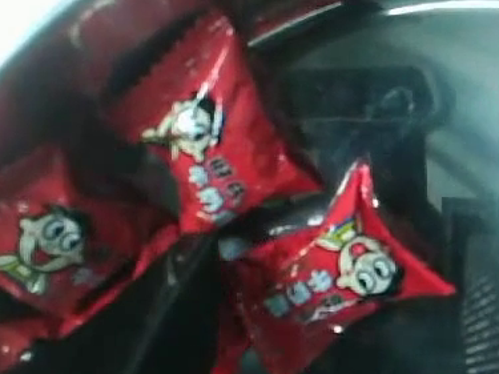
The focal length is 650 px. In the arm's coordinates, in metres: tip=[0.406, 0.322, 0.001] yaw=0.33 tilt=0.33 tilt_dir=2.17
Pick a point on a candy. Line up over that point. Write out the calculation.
Candy: pixel (196, 109)
Going straight down, the gripper lands at: (344, 279)
Error right in the picture ≈ -0.026 m
Error up in the picture ≈ 0.031 m
Picture right, in the arm's axes = (cos(yaw), sin(yaw)) = (cos(0.33), sin(0.33)) = (0.946, 0.324)
Picture up, in the arm's axes = (-sin(yaw), cos(yaw)) = (-0.324, 0.946)
Move = error right * picture right + error up * picture up = -0.026 * (0.946, 0.324) + 0.031 * (-0.324, 0.946) = (-0.035, 0.021) m
Target = tip + move = (0.406, 0.322) + (-0.035, 0.021) = (0.371, 0.343) m
Distance to move = sqrt((-0.035)^2 + 0.021^2) = 0.041 m
Lined up before the move (within 0.02 m)? 0.041 >= 0.02, so no
